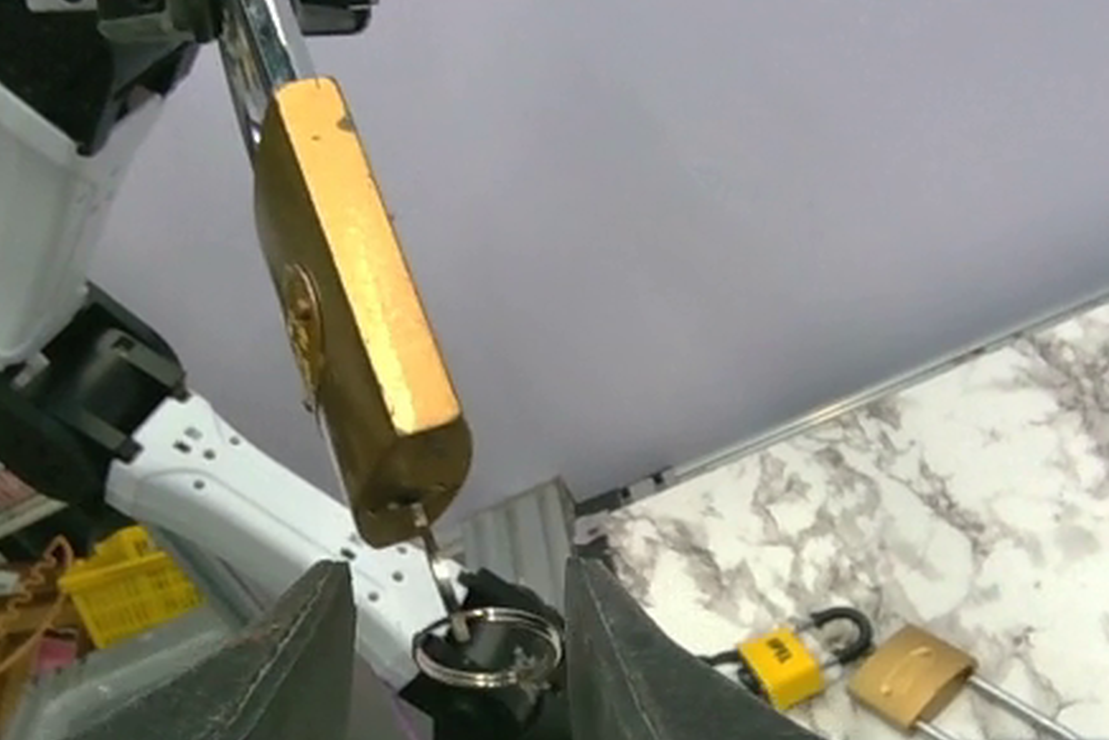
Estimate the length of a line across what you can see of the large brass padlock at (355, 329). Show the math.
Actual span ≈ 5.9 cm
Opposite edges: (271, 105), (427, 519)
Span in pixels = √((427 - 271)² + (519 - 105)²) = 442 px
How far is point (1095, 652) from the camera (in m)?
0.53
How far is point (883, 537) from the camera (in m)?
0.65
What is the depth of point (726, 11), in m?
0.66
